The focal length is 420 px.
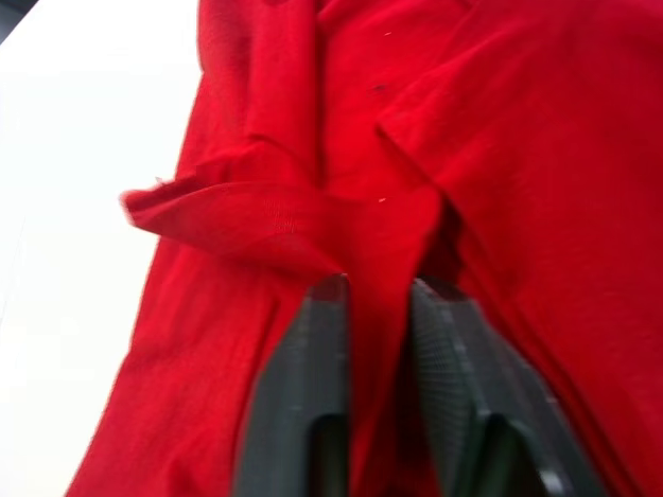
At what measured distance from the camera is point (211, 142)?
152 millimetres

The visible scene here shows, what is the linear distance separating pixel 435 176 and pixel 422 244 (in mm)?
17

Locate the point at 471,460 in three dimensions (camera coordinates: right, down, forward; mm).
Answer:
(21, 32, 62)

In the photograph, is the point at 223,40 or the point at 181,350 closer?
the point at 181,350

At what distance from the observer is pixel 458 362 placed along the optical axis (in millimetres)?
65

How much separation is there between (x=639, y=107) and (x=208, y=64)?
0.15m

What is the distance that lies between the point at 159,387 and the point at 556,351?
100 millimetres

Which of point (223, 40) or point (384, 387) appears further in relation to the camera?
point (223, 40)

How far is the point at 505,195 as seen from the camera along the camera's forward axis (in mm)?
95

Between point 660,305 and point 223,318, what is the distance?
10.1cm

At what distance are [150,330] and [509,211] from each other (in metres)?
0.10

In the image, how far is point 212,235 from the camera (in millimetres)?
111

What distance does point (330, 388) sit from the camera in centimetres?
6.2

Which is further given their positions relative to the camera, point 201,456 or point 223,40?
point 223,40

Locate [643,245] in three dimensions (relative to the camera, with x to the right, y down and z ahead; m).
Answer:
(0.066, -0.001, 0.087)

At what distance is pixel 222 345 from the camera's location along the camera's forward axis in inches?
4.46

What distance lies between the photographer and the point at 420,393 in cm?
8.1

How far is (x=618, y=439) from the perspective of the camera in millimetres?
71

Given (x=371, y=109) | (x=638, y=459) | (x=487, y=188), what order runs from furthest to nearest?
(x=371, y=109)
(x=487, y=188)
(x=638, y=459)

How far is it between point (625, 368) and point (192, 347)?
103 mm

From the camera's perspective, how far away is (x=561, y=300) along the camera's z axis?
8.6cm

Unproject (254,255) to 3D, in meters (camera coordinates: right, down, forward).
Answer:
(-0.020, 0.002, 0.108)

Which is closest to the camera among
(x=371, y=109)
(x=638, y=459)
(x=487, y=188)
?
(x=638, y=459)
